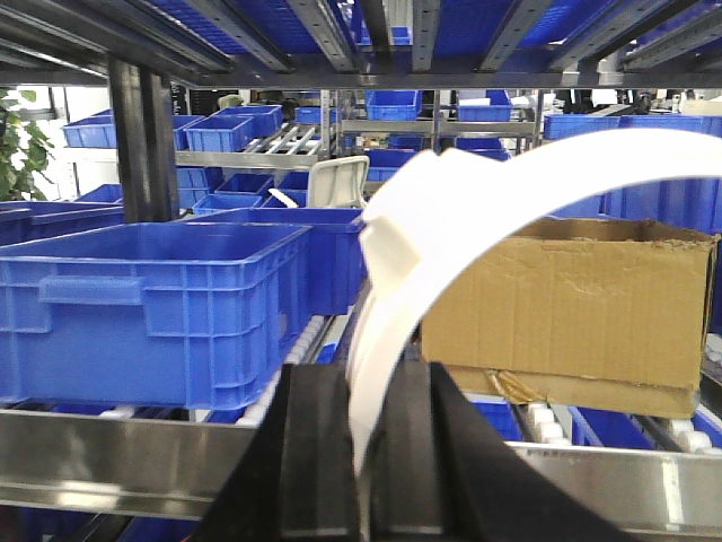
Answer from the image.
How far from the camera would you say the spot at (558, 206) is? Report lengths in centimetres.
The depth is 9.7 cm.
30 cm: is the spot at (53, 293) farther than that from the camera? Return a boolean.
True
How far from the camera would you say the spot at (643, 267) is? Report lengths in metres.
Approximately 0.575 m.
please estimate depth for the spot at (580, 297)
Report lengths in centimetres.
Somewhere near 59.4 cm.
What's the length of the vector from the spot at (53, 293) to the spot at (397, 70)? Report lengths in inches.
It's about 30.6 in.
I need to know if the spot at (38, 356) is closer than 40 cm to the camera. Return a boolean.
False
